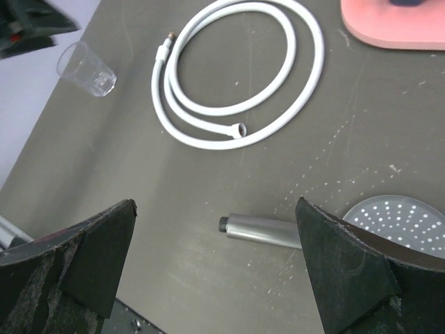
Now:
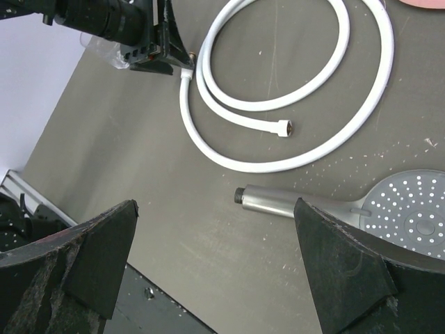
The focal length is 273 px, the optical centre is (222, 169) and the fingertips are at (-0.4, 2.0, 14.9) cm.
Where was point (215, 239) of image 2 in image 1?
[200, 267]
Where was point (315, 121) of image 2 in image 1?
[291, 149]
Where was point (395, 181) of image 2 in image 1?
[366, 206]
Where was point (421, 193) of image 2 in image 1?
[389, 217]
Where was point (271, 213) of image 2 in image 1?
[254, 240]
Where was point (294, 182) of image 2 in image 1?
[274, 208]
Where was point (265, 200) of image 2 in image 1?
[248, 228]
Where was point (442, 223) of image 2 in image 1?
[409, 244]
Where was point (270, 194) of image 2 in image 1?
[253, 222]
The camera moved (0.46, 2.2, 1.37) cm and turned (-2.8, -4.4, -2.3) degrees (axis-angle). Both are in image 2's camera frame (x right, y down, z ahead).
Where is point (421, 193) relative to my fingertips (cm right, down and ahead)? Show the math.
In image 1: (389, 217)
Lens distortion: small
Without the rotation = (389, 217) rotated by (2.8, 4.4, 2.3) degrees = (416, 213)
Parallax in y = 213 − 193 = 20 px
Pixels from centre = 213 − 169 = 44 px
Depth = (focal length × move down − pixels from centre × move ahead) / parallax = (273 × 2.2 − 44 × 1.37) / 20 = (600.6 − 60.28) / 20 = 540.32 / 20 = 27.0 cm
Right of the camera ≈ 19.9 cm
Down from the camera ≈ 2.5 cm
From the fingertips = (right, down, depth) − fingertips = (19.9, 2.5, 27.0) − (-0.4, 2.0, 14.9) = (20.3, 0.5, 12.1) cm
Is that point where the fingertips would close? no
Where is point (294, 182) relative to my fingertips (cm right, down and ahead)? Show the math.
In image 1: (274, 208)
Lens distortion: small
Without the rotation = (274, 208) rotated by (2.8, 4.4, 2.3) degrees = (294, 198)
Parallax in y = 198 − 182 = 16 px
Pixels from centre = 198 − 169 = 29 px
Depth = (focal length × move down − pixels from centre × move ahead) / parallax = (273 × 2.2 − 29 × 1.37) / 16 = (600.6 − 39.73) / 16 = 560.87 / 16 = 35.1 cm
Right of the camera = (x − centre x) × depth / focal length = (294 − 222) × 35.1 / 273 = 9.3 cm
Down from the camera = (y − centre y) × depth / focal length = (182 − 169) × 35.1 / 273 = 1.7 cm
From the fingertips = (right, down, depth) − fingertips = (9.3, 1.7, 35.1) − (-0.4, 2.0, 14.9) = (9.7, -0.3, 20.2) cm
Is that point where the fingertips would close? no
